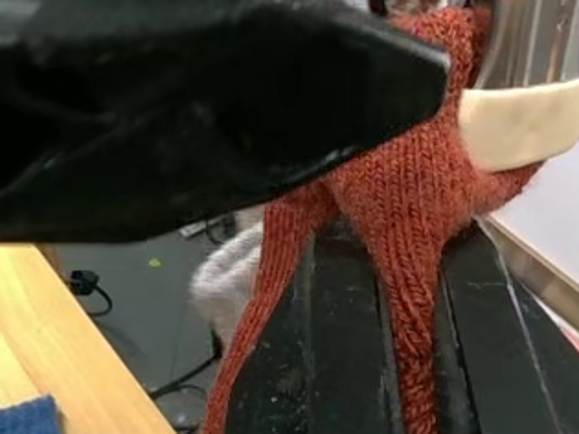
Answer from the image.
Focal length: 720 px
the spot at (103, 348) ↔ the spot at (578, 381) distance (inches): 10.8
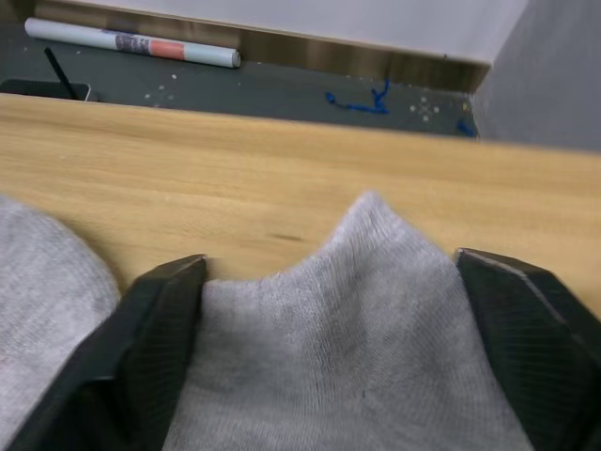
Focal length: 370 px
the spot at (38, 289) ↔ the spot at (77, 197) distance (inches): 1.3
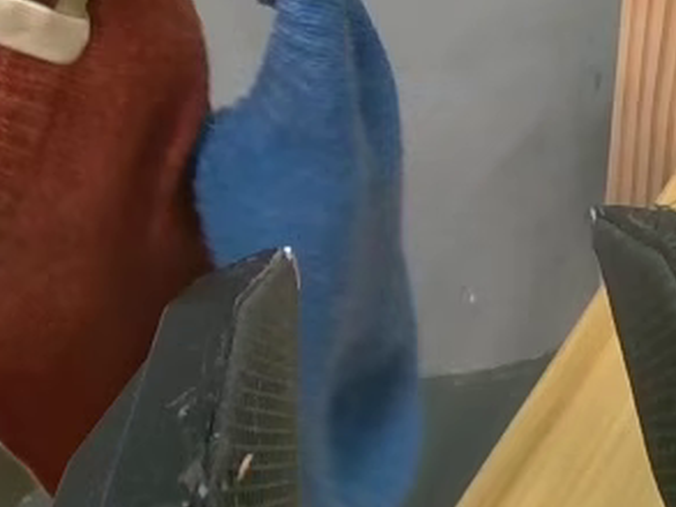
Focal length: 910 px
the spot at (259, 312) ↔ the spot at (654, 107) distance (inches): 15.5
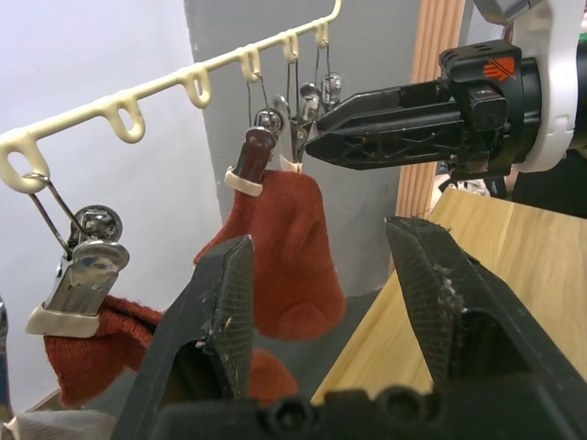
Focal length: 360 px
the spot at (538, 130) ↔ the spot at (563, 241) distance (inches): 13.0
